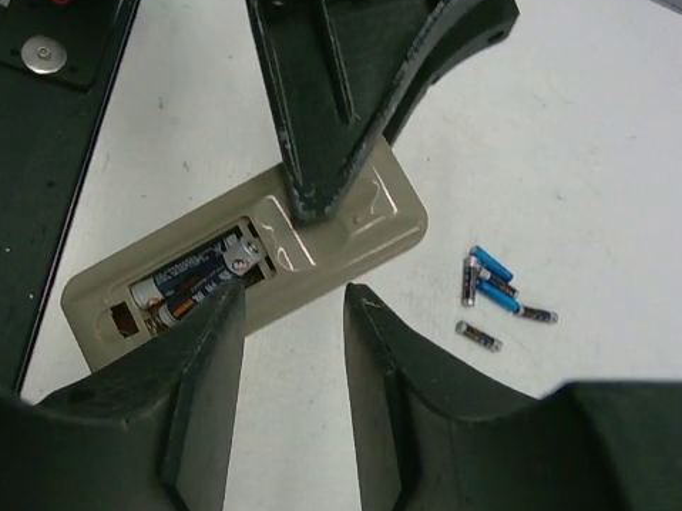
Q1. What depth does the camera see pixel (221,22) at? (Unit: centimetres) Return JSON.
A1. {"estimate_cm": 44.8}

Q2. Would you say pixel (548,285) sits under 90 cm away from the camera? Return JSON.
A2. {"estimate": true}

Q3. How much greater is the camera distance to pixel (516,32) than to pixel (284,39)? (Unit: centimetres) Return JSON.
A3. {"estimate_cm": 39.4}

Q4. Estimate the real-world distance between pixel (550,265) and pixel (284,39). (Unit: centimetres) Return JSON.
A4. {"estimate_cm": 41.6}

